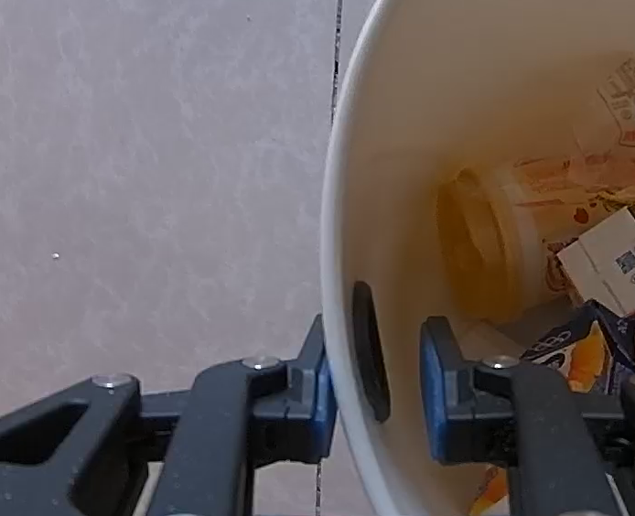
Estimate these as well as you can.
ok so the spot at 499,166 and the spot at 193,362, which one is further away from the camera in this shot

spot at 193,362

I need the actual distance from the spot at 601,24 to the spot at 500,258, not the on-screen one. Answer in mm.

125

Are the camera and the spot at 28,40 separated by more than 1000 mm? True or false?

False.

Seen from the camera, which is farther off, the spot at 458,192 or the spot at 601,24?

spot at 458,192

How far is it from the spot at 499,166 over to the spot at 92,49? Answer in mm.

284

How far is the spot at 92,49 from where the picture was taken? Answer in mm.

434

